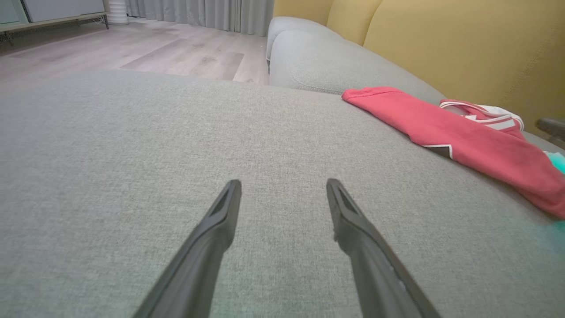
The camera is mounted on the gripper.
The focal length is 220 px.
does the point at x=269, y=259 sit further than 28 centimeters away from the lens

No.

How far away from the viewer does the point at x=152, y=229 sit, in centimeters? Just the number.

14.2

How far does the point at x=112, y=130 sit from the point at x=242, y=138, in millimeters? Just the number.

128

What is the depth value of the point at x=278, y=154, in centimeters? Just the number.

21.4

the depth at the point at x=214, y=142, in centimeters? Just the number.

21.5

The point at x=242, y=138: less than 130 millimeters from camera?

No.

